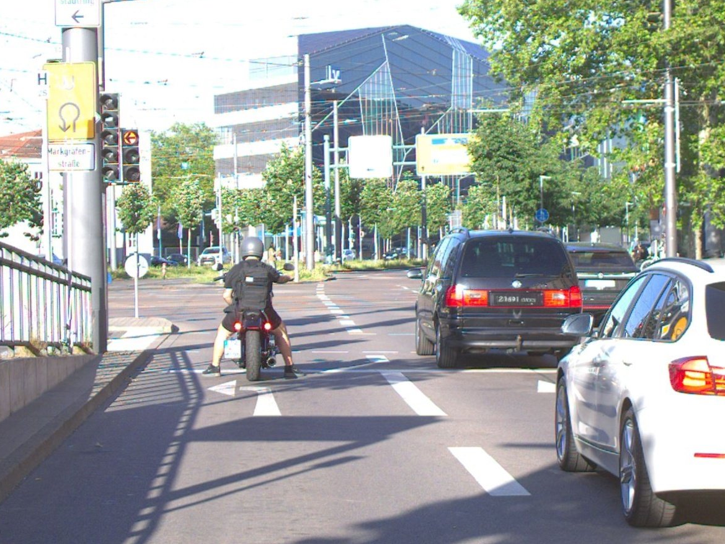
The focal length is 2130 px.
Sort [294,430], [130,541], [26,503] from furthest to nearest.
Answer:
[294,430]
[26,503]
[130,541]

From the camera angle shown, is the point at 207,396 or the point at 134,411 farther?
the point at 207,396

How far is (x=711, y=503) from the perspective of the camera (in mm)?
11285

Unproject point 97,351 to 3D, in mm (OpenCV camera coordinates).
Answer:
(-3180, 946, 25404)

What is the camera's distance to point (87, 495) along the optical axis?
42.8ft

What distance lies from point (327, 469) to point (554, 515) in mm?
2864

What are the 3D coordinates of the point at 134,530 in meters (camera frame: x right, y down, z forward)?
(-1.23, 1.39, 11.48)

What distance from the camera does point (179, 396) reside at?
21554 millimetres

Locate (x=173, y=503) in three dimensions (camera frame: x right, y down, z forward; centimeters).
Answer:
(-115, 139, 1285)

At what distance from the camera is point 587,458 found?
14032 mm

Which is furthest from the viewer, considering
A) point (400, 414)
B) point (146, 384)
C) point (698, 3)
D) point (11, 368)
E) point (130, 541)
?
point (698, 3)

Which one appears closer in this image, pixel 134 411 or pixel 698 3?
pixel 134 411

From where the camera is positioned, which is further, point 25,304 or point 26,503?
point 25,304

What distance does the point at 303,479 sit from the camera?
46.0 feet

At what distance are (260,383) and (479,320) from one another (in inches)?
122

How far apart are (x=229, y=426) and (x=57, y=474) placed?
4055 mm

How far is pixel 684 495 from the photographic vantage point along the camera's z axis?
10.8m

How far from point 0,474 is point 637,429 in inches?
158

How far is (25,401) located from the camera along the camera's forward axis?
54.9ft

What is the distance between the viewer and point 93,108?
23809 mm

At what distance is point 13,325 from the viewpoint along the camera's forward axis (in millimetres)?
17319

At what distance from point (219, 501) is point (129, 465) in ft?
6.87

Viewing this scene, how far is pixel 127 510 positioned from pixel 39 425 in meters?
4.36
